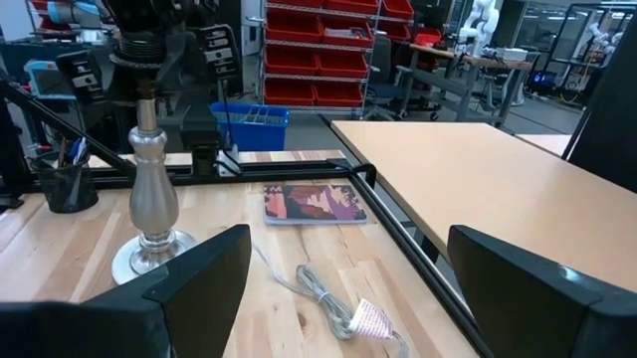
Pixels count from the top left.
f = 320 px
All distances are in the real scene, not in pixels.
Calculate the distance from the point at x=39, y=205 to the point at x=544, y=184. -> Around 121.7 centimetres.
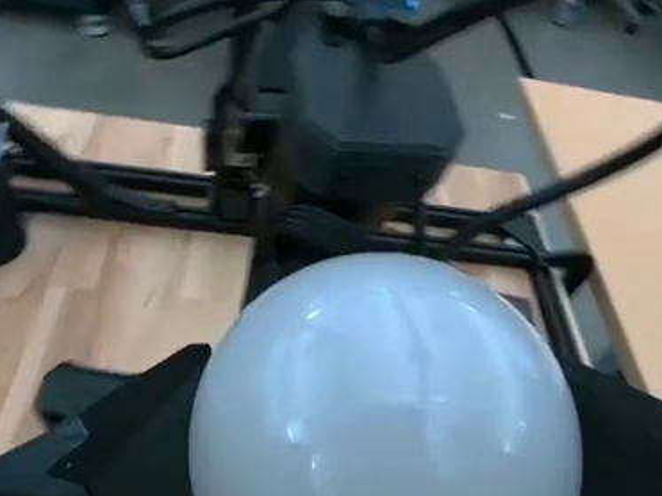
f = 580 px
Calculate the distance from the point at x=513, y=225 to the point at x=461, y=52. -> Around 213.9 centimetres.
